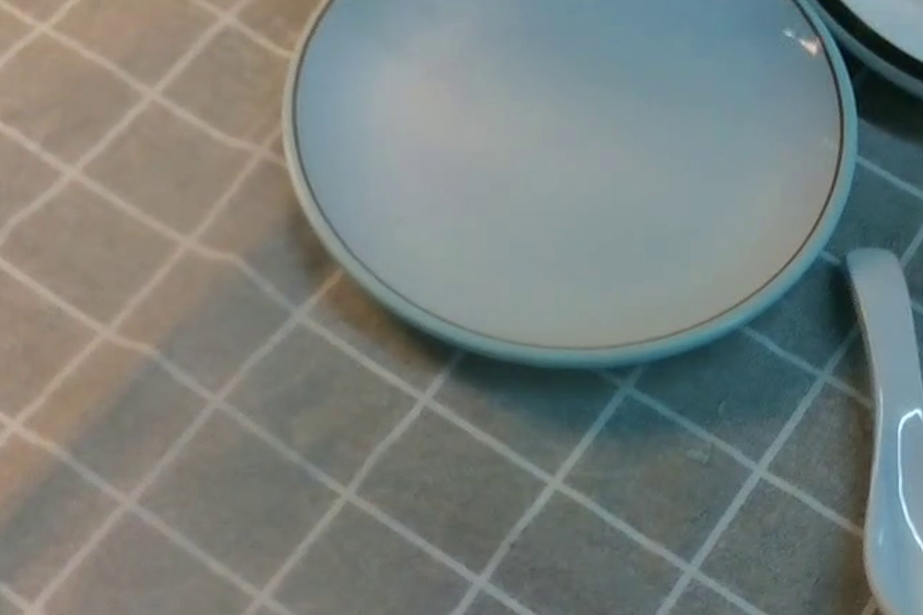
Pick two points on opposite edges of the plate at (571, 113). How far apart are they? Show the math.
Physical span ≈ 17.9 cm
Opposite edges: (287, 156), (853, 156)
Apparent span = 853 - 287 = 566 px
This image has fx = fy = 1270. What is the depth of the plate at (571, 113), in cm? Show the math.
Depth = focal length × physical span / apparent span = 1270 × 17.9 / 566 = 40.2 cm
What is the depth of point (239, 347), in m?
0.394
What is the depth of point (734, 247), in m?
0.403
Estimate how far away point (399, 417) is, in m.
0.388
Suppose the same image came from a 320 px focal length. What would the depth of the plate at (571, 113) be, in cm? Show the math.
Depth = focal length × physical span / apparent span = 320 × 17.9 / 566 = 10.1 cm
